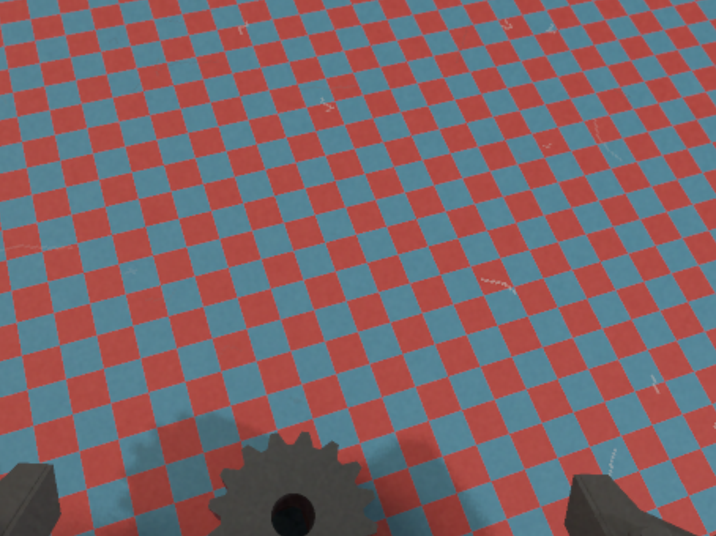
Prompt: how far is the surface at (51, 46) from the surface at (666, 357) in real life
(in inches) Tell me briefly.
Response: My estimate is 7.7 inches.

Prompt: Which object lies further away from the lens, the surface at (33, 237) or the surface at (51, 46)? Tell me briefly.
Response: The surface at (51, 46) is the farther one.

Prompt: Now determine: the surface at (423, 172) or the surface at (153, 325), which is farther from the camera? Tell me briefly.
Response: The surface at (423, 172) lies farther out.

